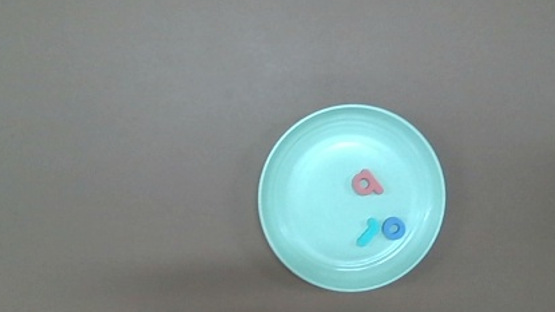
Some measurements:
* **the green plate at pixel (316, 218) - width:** 197 millimeters.
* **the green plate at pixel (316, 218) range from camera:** 561 millimeters.
